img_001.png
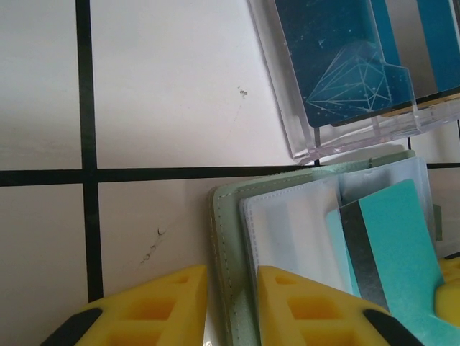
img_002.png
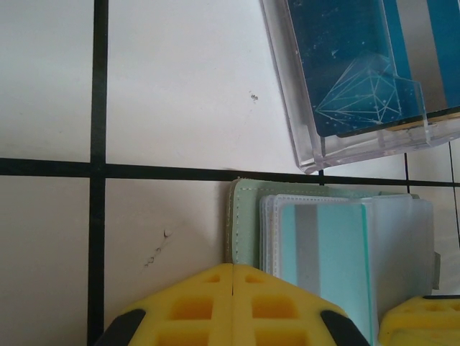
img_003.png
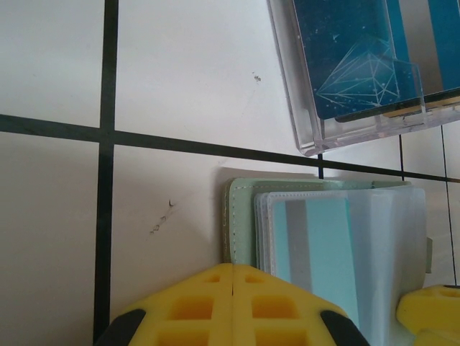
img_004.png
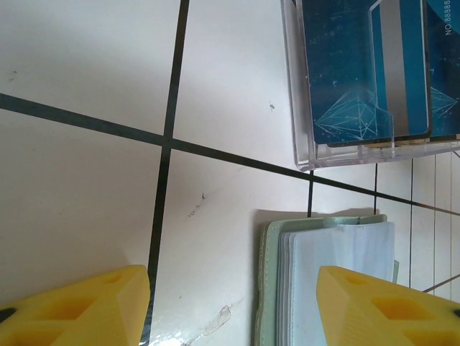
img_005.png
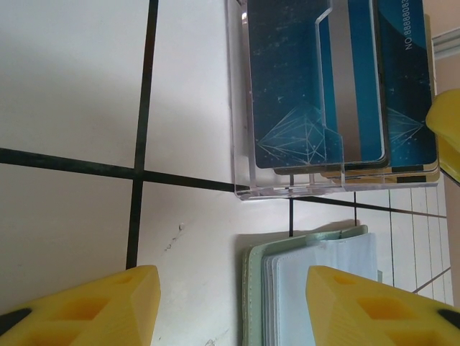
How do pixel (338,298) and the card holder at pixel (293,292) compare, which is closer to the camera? pixel (338,298)
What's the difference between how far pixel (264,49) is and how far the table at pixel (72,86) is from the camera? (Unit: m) approximately 0.048 meters
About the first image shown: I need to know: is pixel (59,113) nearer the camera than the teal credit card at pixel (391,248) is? yes
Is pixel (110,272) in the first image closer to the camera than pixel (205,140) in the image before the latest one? yes
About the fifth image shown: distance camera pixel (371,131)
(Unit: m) approximately 0.115 meters
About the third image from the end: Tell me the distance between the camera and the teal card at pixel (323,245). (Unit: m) approximately 0.114 meters
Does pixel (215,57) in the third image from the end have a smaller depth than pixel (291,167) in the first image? yes
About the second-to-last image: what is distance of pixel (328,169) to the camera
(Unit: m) approximately 0.186 meters
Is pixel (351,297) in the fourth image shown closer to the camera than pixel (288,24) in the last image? yes
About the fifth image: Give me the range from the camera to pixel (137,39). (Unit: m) approximately 0.106 meters
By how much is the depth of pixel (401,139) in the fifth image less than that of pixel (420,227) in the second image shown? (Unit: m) 0.054 meters
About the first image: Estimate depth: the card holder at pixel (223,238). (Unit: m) approximately 0.100 meters
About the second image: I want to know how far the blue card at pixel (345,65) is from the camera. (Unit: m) approximately 0.112 meters
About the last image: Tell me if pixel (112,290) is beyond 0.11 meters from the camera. no
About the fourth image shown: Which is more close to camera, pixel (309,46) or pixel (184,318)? pixel (184,318)
